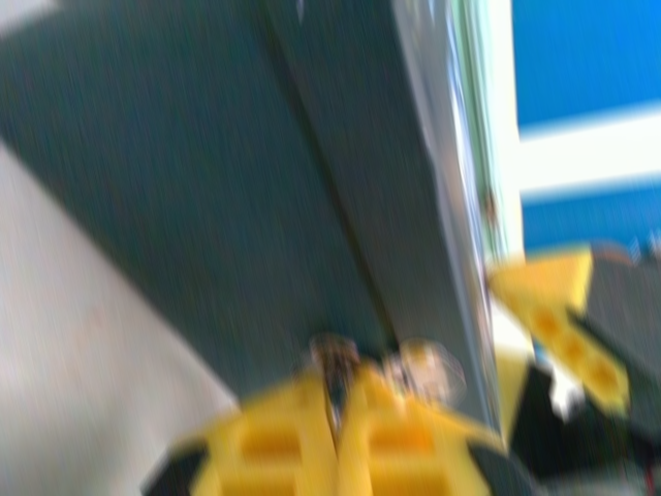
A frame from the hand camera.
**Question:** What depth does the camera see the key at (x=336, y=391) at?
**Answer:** 3.2 inches

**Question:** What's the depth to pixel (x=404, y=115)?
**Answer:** 2.3 inches

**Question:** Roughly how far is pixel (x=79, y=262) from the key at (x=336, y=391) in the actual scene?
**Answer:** 2.3 inches

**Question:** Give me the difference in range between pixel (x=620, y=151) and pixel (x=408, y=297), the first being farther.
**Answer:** 18.4 inches

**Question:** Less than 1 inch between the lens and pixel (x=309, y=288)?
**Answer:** no

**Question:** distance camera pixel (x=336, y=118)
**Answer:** 2.4 inches

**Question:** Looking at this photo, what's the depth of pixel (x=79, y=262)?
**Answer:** 3.3 inches

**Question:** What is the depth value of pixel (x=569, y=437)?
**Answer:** 7.7 inches

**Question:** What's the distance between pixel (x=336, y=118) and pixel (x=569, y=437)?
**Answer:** 8.3 inches

